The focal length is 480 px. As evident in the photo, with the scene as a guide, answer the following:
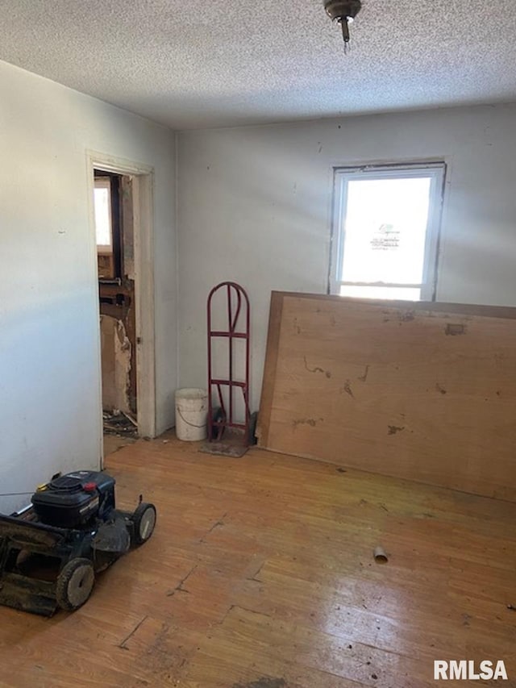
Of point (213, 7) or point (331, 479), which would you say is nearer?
point (213, 7)

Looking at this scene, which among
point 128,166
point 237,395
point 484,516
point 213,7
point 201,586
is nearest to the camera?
point 213,7

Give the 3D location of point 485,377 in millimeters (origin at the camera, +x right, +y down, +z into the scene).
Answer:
(1531, 222, 3225)

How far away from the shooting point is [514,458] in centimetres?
314

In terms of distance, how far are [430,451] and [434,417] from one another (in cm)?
24

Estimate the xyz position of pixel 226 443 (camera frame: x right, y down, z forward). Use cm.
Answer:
(-27, 83, 400)

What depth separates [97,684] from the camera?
5.68 feet

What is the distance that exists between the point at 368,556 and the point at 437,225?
221 cm

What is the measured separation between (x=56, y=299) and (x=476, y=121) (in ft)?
9.62

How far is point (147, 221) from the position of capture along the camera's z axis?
148 inches

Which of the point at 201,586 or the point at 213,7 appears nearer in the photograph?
the point at 213,7

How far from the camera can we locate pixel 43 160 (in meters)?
2.76

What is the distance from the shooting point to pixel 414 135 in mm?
3318

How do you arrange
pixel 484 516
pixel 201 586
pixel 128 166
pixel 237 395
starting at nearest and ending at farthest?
pixel 201 586
pixel 484 516
pixel 128 166
pixel 237 395

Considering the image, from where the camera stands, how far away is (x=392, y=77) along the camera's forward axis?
8.55 feet

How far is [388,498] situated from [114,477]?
73.8 inches

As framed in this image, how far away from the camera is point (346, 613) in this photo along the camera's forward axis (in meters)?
2.10

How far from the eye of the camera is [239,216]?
3.91 meters

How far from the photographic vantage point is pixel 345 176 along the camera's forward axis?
356 centimetres

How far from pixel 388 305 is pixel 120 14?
7.90 feet

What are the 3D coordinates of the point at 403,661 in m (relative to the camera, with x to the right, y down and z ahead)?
(0.56, 1.23, 1.85)

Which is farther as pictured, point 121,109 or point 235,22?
point 121,109

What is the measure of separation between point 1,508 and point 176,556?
3.42ft
